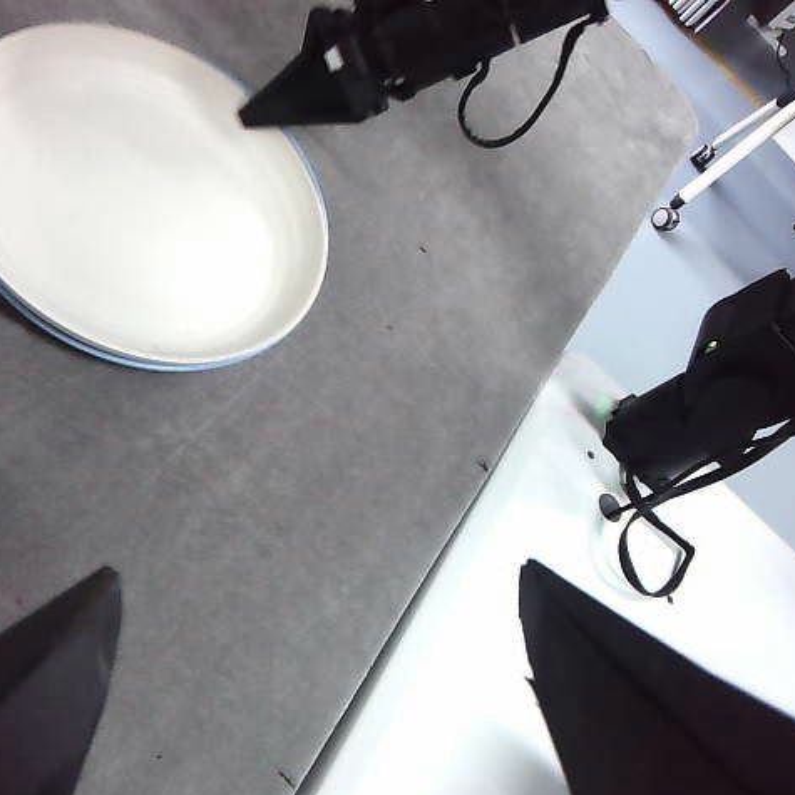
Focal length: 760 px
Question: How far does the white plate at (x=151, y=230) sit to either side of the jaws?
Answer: Left by 0.097 m.

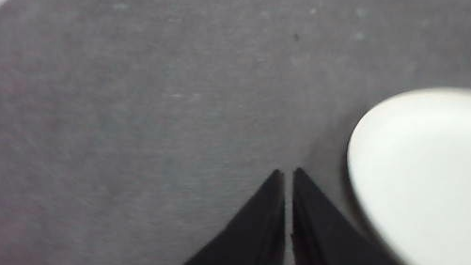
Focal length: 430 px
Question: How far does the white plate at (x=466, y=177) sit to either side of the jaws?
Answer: Right by 0.126 m.

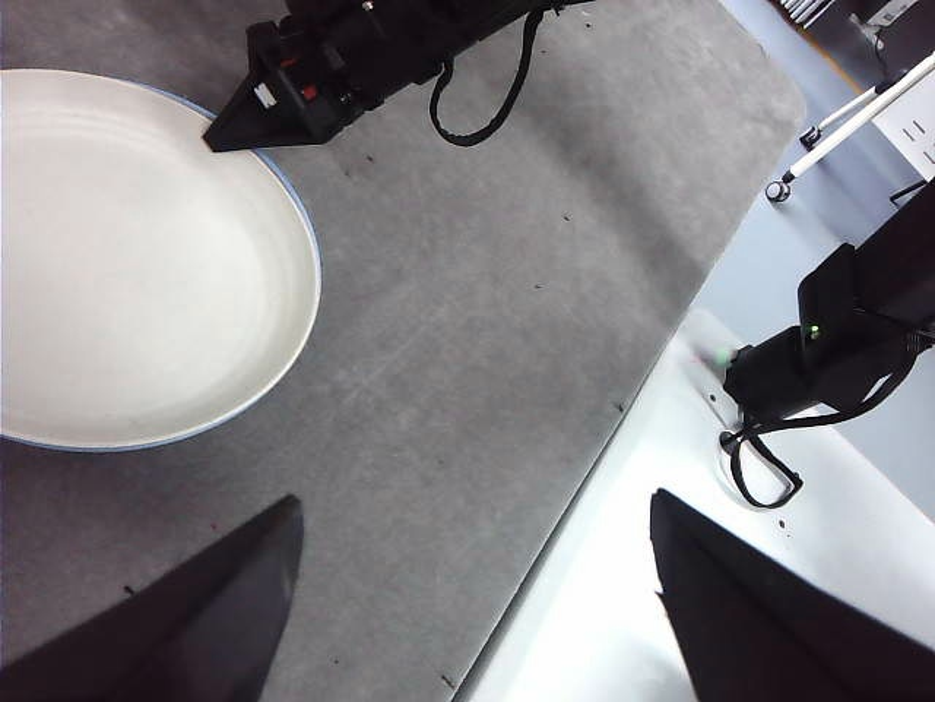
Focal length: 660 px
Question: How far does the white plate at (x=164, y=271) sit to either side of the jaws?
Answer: Left by 0.156 m.

